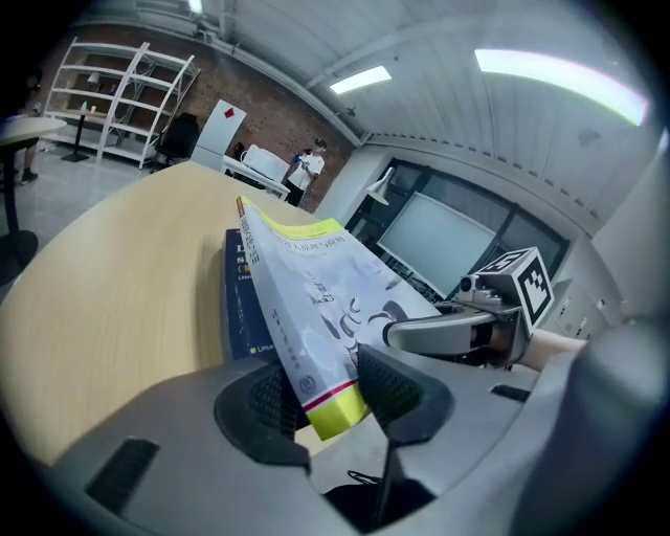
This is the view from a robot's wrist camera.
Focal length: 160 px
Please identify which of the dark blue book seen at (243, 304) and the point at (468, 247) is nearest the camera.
The nearer one is the dark blue book seen at (243, 304).
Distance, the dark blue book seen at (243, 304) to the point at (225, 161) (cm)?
I'd say 181.0 centimeters.
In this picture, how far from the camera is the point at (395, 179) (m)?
The depth is 3.036 meters.
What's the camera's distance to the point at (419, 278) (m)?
I'd estimate 2.410 meters.
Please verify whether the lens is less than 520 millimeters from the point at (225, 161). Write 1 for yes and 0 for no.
0
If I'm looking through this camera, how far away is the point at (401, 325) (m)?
Somewhere near 0.135 meters.
